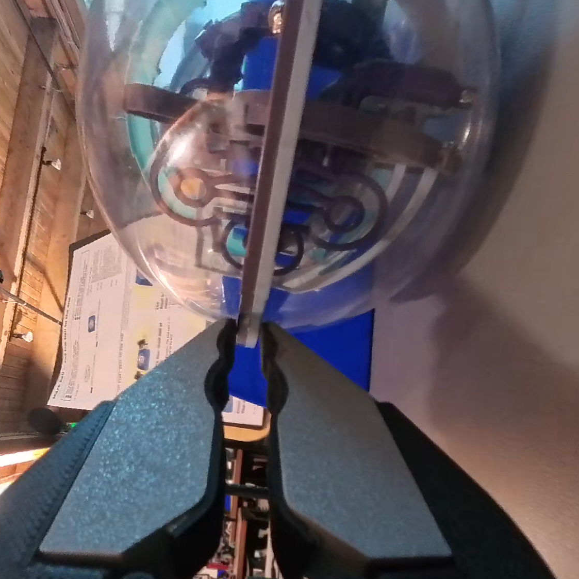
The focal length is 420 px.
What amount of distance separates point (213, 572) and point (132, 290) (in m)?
3.373

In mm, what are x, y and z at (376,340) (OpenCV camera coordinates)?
(54, 35, 272)

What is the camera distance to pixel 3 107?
4.409 m

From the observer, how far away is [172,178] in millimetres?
133

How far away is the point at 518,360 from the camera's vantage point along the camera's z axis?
0.137 m

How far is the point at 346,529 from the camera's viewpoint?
0.207 ft

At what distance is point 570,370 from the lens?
116mm

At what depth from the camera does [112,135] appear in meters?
0.136

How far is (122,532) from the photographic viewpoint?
0.193 feet

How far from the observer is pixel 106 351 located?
0.594 metres

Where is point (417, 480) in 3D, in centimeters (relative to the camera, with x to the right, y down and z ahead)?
(2.3, 3.6, 7.4)

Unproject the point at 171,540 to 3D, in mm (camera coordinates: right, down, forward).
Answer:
(-19, 41, 59)

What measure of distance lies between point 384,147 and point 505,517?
96 millimetres

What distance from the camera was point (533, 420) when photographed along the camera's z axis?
12.5cm
